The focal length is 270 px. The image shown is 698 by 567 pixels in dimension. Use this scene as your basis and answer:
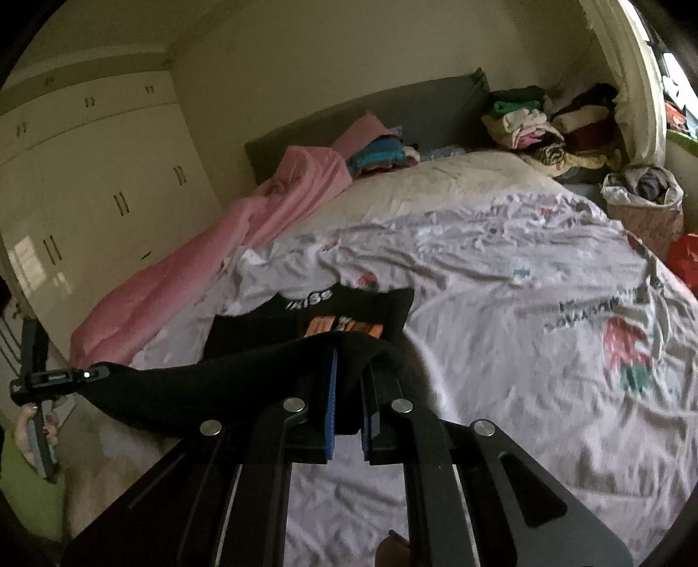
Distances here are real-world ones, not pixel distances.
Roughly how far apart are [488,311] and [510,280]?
0.079 meters

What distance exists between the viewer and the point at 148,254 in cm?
189.0

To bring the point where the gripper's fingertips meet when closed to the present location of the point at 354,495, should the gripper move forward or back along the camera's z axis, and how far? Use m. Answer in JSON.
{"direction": "forward", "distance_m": 0.061}

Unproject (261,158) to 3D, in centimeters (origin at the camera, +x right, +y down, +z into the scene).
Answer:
(-77.3, -115.0, 213.7)

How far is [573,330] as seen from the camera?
0.240m

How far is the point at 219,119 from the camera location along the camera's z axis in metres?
2.156

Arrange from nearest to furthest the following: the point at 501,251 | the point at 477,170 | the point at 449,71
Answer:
1. the point at 501,251
2. the point at 477,170
3. the point at 449,71

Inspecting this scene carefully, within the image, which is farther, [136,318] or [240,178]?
[240,178]

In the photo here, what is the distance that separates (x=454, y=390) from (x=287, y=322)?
0.297m

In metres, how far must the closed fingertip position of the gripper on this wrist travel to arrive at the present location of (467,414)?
0.174

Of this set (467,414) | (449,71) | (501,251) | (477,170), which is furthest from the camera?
(449,71)

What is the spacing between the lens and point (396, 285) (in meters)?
0.474

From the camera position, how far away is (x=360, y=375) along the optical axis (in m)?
0.096

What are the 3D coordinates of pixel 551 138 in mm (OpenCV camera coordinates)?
(1178, -852, 1021)

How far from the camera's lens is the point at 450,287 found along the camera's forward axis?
0.410 meters

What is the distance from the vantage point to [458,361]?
0.291 metres

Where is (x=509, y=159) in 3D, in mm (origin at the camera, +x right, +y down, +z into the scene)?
(822, -639, 1065)

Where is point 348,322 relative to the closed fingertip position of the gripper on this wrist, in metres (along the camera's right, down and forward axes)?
(0.001, 0.017, 0.262)

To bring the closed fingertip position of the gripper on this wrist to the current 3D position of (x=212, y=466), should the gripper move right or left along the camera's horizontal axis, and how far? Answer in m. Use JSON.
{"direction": "left", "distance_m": 0.036}

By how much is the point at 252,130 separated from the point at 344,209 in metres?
1.804

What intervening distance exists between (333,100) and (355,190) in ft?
3.820

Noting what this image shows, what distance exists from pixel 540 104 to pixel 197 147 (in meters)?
3.198

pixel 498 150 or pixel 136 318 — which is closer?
pixel 136 318

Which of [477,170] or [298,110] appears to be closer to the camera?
[477,170]

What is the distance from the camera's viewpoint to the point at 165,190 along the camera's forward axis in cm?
206.1

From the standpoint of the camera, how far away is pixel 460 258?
474 millimetres

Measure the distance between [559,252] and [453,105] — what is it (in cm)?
174.5
